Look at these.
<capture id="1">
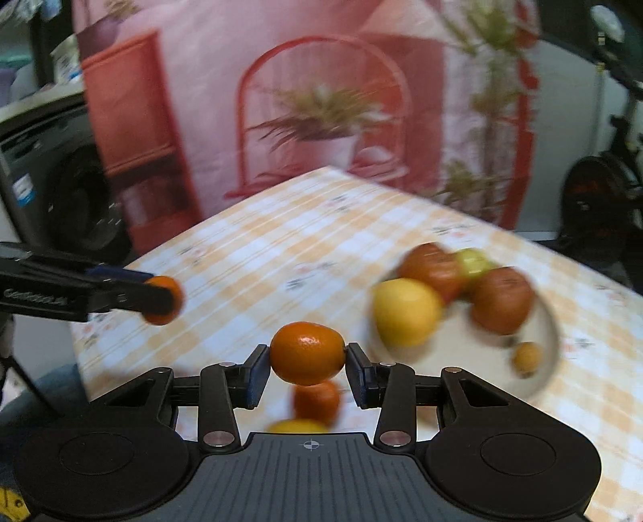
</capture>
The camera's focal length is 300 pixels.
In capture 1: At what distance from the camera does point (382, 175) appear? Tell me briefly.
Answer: About 72.3 cm from the camera.
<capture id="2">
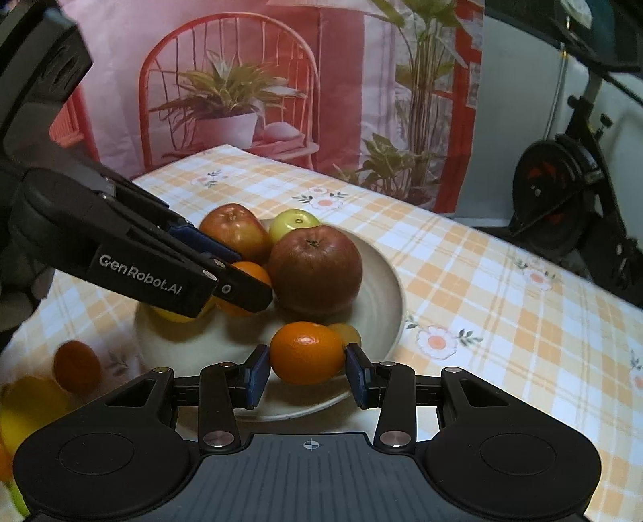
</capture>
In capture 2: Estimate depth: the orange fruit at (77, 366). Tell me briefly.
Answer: Roughly 15.5 cm from the viewpoint.
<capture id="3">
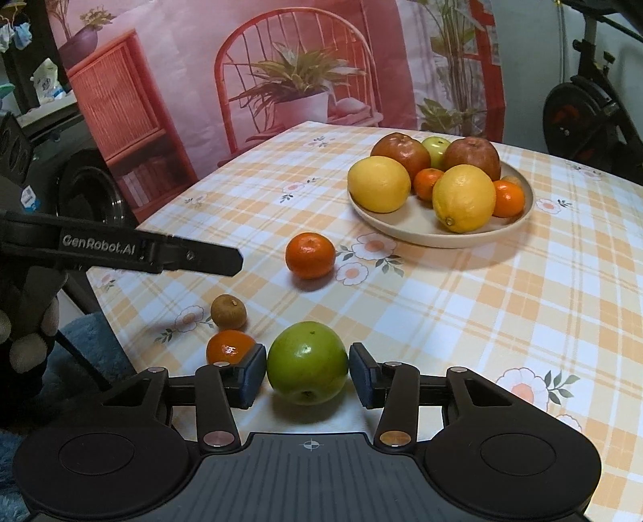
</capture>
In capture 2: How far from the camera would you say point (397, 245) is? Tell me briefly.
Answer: Roughly 29.6 cm from the viewpoint.
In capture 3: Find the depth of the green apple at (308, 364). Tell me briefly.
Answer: Depth: 12.8 cm.
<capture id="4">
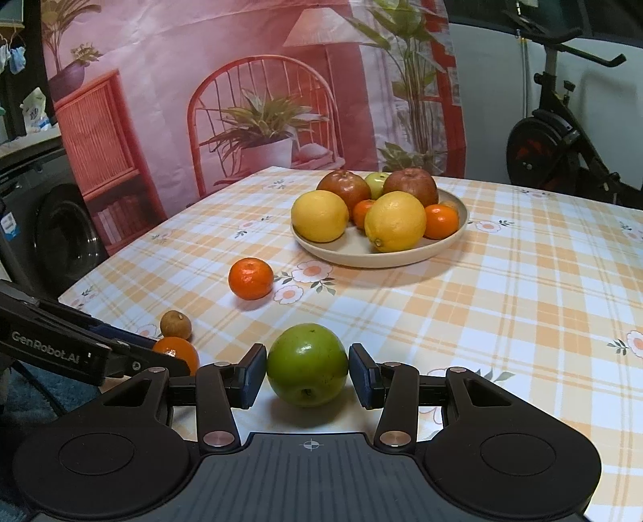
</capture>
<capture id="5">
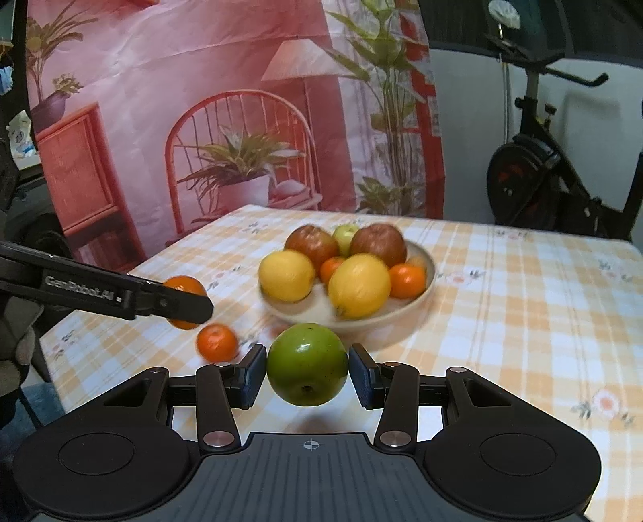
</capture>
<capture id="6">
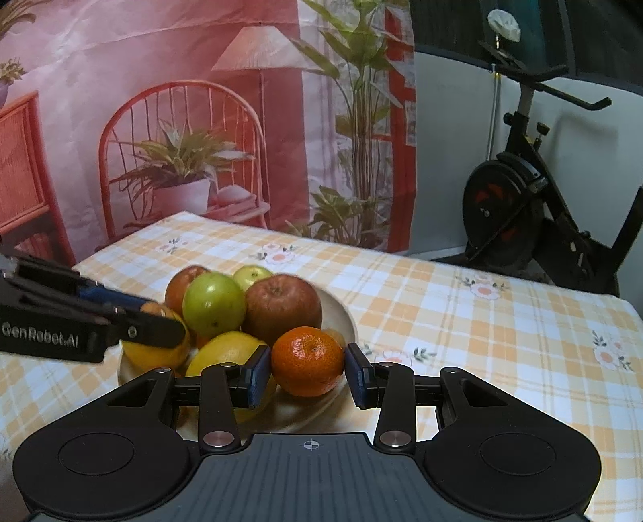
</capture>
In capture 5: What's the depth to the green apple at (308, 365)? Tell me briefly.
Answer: Roughly 13.2 cm.
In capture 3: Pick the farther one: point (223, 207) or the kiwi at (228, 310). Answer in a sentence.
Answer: The farther one is point (223, 207).
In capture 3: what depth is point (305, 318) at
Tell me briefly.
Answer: Looks like 22.3 cm.
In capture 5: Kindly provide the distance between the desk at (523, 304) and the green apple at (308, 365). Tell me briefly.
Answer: Estimated: 25.2 cm.
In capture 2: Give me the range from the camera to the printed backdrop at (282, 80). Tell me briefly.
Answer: Depth: 56.0 cm.
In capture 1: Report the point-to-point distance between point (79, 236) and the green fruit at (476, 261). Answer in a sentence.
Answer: It comes to 120.4 cm.
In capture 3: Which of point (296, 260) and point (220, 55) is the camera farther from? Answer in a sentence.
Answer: That's point (220, 55).
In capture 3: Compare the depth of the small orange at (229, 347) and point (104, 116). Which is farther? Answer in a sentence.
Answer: It would be point (104, 116).
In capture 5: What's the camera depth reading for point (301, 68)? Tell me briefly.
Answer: Approximately 67.3 cm.
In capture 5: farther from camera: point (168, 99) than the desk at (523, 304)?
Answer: Yes.
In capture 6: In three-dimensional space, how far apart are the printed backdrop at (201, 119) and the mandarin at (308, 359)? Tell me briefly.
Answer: Roughly 66.0 cm in a straight line.
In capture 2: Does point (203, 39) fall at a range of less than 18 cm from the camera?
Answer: No.
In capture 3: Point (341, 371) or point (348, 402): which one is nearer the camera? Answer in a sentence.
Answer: Point (341, 371) is closer.
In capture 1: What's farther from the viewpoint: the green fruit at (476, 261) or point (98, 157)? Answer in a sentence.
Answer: Point (98, 157) is the more distant one.
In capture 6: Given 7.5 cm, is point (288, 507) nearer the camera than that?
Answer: Yes.
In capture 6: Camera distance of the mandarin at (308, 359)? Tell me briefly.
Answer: Roughly 13.0 cm.
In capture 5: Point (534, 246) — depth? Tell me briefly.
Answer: About 34.2 cm.
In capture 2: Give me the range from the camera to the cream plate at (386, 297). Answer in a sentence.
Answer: I'd say 21.3 cm.
